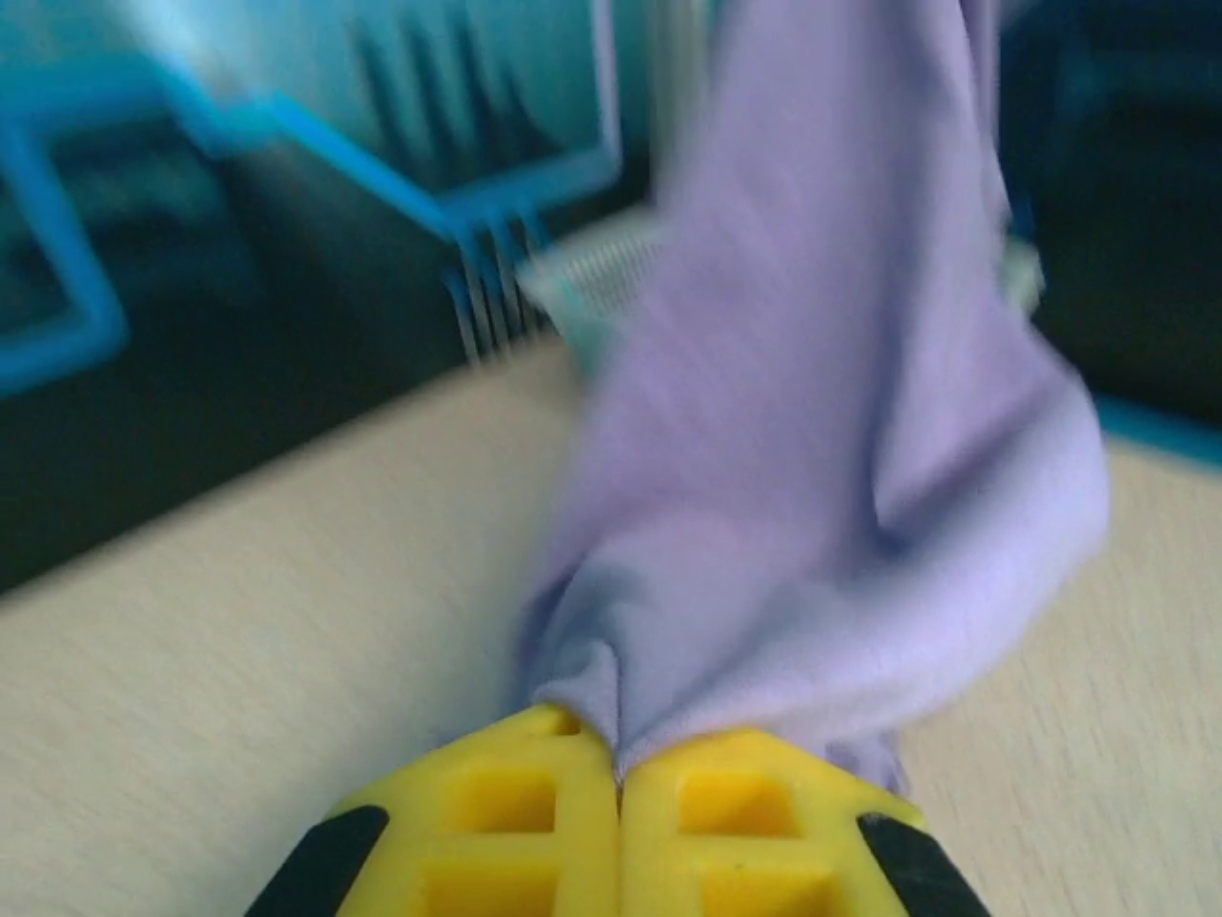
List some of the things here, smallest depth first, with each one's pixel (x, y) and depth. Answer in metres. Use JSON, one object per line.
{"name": "blue metal frame", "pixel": [35, 107], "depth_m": 0.425}
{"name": "blue metal frame", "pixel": [453, 216], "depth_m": 0.639}
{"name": "white plastic basket", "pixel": [587, 281], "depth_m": 0.660}

